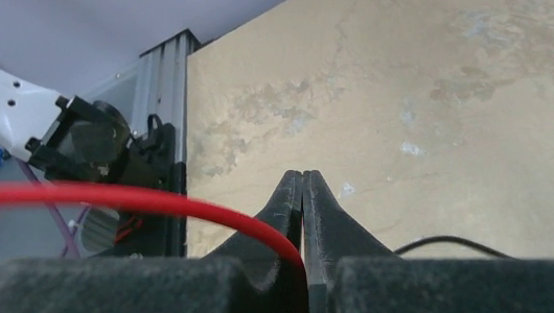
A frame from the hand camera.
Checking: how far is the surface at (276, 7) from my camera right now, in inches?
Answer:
Depth: 25.2 in.
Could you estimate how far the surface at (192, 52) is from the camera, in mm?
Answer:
Roughly 713 mm from the viewpoint.
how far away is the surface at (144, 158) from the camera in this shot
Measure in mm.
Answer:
Estimated at 571 mm.
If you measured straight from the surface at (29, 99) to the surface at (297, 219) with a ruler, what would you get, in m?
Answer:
Somewhere around 0.390 m.
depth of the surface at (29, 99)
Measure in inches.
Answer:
The camera is 16.3 in from the surface at (29, 99).
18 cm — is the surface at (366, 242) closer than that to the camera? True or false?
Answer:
true
